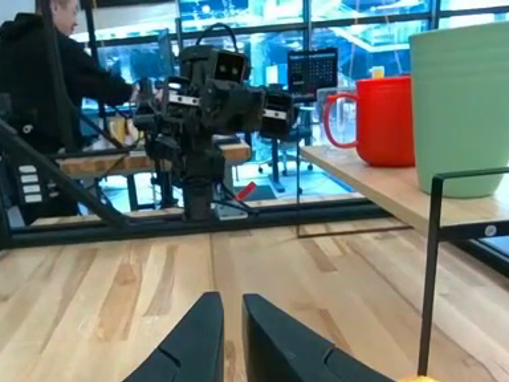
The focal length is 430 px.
Input: Horizontal alignment with the green cup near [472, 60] requires moving which way, left or right?
A: right
B: left
Output: A
Input: distance left right from fingers to the red mug?
A: 18 centimeters to the left
B: 18 centimeters to the right
Output: B
Input: In the gripper's frame, where vertically is the green cup compared with the gripper's line of pointing?
A: 7 centimeters down
B: 7 centimeters up
Output: B
Input: Along the gripper's forward direction, how far do the fingertips have left to the green cup?
A: 22 centimeters
B: 6 centimeters
C: 44 centimeters
D: 11 centimeters
Output: A
